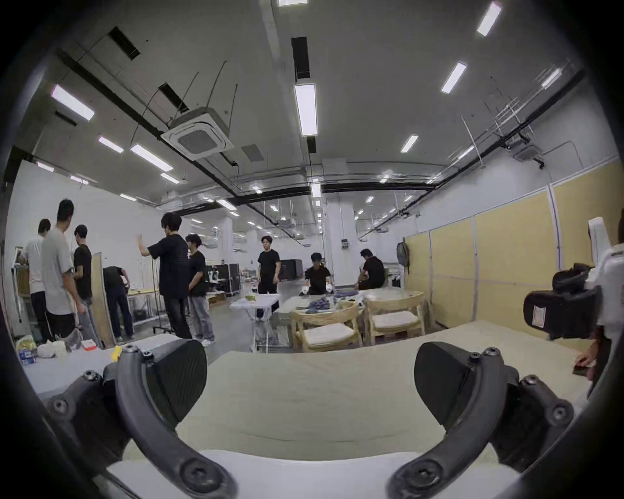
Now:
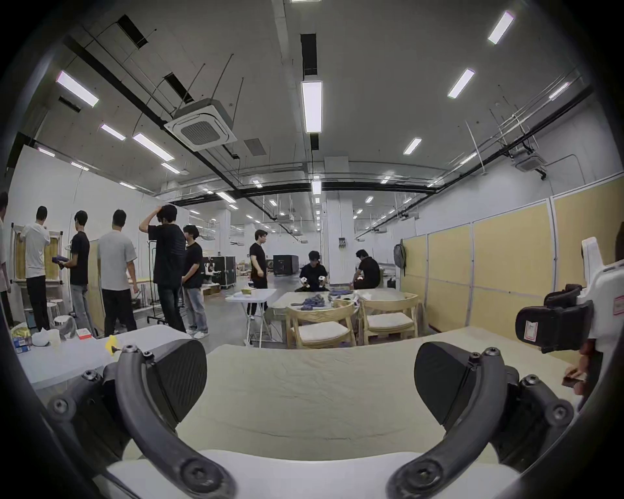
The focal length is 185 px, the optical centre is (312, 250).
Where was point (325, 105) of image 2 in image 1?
[319, 107]
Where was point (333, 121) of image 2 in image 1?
[329, 123]
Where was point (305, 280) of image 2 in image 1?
[309, 283]
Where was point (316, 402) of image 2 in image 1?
[323, 405]
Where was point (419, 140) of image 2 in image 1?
[416, 137]
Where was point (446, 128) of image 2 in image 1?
[441, 123]
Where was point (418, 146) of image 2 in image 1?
[414, 143]
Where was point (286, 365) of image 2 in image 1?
[292, 369]
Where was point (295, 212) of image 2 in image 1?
[296, 217]
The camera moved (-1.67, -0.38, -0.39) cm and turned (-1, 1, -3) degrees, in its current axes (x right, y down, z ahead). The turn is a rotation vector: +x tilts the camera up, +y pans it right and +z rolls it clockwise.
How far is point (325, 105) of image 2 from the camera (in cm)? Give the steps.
In image 1: (319, 107)
Lens distortion: too large to triangulate
Depth ≈ 415.0 cm
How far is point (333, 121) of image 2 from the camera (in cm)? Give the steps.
In image 1: (329, 123)
Lens distortion: too large to triangulate
Depth ≈ 488.2 cm
